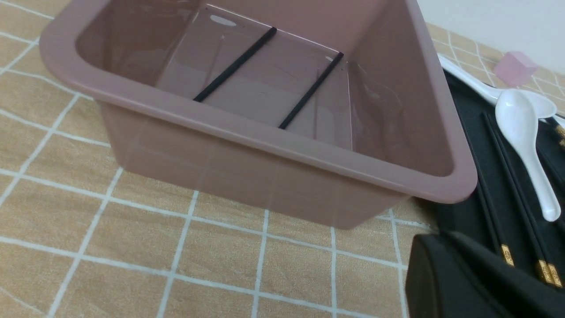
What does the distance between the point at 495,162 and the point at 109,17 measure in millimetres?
371

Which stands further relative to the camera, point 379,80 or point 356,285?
point 379,80

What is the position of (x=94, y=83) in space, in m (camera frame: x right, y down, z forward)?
(-0.081, -0.034, 0.170)

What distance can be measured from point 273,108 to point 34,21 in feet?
0.656

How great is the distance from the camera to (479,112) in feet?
1.535

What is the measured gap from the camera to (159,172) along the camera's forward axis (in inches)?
9.59

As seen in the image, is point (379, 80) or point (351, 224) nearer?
point (351, 224)

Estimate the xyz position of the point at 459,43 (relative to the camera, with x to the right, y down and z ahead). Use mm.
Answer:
(269, -184, 615)

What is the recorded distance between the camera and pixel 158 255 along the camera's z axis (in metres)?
0.223

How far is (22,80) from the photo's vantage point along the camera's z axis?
270 millimetres

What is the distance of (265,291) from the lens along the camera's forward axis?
231 mm

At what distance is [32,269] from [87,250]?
0.026 m

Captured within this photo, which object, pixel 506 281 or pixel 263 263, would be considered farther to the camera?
pixel 263 263

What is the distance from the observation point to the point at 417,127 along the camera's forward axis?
0.277 meters

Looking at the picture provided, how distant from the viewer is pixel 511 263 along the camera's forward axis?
0.311 meters

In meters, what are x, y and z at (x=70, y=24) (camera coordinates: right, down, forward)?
(-0.102, -0.067, 0.192)

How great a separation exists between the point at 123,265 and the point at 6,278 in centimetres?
5.2

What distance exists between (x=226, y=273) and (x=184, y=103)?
0.104m

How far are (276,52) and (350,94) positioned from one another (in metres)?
0.087

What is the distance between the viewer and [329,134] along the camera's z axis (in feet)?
1.157

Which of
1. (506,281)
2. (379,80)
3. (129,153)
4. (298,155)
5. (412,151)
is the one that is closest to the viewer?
(506,281)

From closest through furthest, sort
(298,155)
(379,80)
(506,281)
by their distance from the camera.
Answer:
(506,281)
(298,155)
(379,80)

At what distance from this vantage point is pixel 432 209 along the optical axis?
33.1 centimetres
